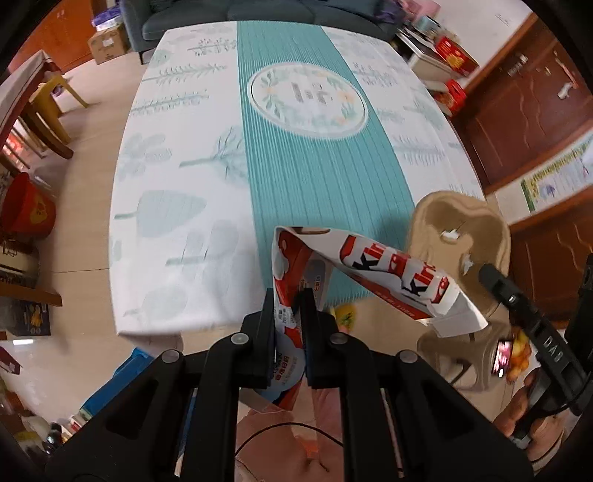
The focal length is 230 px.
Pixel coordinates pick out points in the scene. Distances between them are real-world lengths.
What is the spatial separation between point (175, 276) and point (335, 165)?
0.24m

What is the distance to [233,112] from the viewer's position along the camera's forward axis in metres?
0.29

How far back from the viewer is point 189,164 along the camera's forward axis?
0.837 ft

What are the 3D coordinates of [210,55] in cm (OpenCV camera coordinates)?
(-15.7, -34.8, 32.3)

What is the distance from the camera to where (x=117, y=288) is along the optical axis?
200 millimetres

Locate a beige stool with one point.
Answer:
(444, 352)

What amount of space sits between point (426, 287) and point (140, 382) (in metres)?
0.12

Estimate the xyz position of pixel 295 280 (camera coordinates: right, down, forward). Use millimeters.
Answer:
(2, 23, 113)

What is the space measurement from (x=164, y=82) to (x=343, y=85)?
1.066 ft

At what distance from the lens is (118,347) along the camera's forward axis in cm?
69.0

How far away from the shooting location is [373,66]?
404 mm

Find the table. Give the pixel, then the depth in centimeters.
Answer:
(178, 193), 24.3 centimeters

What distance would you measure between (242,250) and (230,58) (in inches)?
14.38

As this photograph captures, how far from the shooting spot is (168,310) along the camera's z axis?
0.21 metres

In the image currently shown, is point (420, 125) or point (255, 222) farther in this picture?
point (420, 125)

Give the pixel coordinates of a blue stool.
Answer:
[122,375]

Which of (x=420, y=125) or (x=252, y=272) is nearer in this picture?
(x=252, y=272)

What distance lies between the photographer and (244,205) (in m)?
0.25

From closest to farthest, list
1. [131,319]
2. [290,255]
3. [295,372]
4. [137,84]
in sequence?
[295,372] < [290,255] < [131,319] < [137,84]

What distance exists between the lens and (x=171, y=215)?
23.5cm
